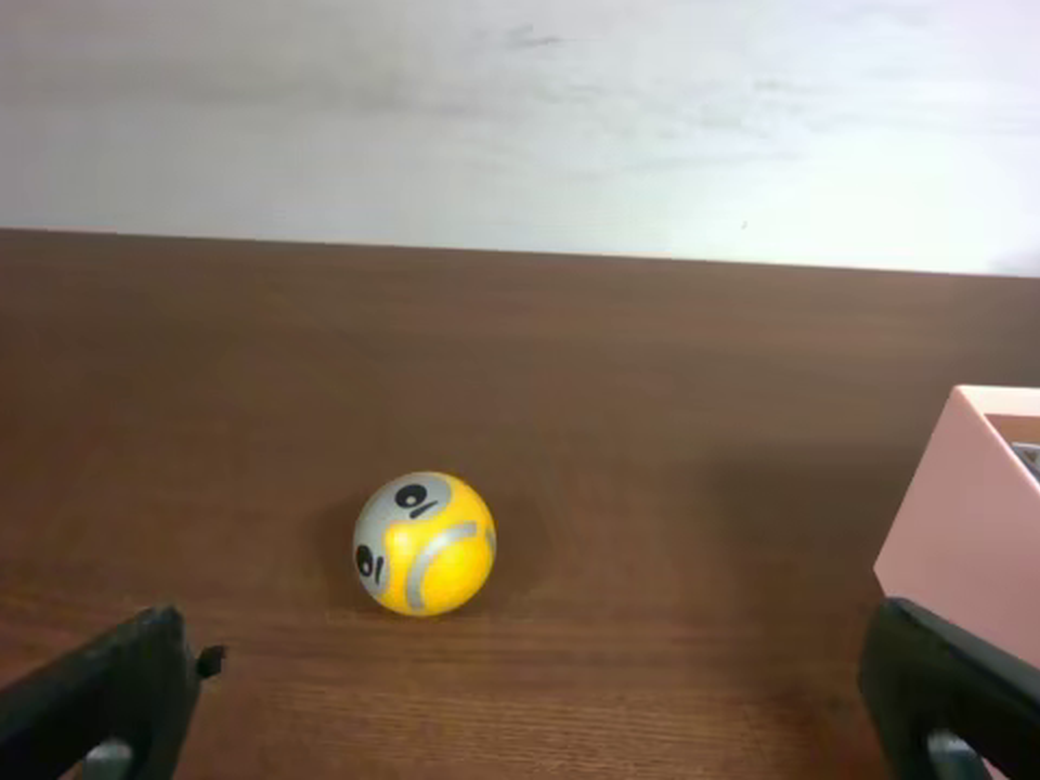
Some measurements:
Looking at the picture, what's the actual width of the yellow ball seen at (425,529)?
Roughly 5.7 centimeters.

Distance of the yellow ball seen at (425,529) from the lens?
Approximately 27.4 centimeters.

